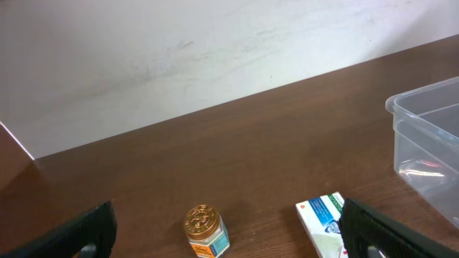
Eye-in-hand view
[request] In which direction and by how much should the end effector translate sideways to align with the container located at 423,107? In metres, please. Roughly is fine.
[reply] 0.23 metres to the right
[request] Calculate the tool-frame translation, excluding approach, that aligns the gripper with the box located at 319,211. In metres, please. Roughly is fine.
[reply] 0.10 metres to the right, 0.11 metres down
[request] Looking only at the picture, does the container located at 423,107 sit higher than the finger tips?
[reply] yes
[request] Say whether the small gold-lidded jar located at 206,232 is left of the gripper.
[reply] yes
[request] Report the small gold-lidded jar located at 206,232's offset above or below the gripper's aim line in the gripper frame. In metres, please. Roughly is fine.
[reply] 0.12 metres down
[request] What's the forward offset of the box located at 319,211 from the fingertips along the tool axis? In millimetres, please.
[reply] roughly 112 millimetres
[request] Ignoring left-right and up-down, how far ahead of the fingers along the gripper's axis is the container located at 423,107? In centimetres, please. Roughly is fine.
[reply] roughly 18 centimetres
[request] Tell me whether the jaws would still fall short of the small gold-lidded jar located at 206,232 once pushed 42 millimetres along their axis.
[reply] yes
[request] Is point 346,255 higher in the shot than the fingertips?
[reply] no
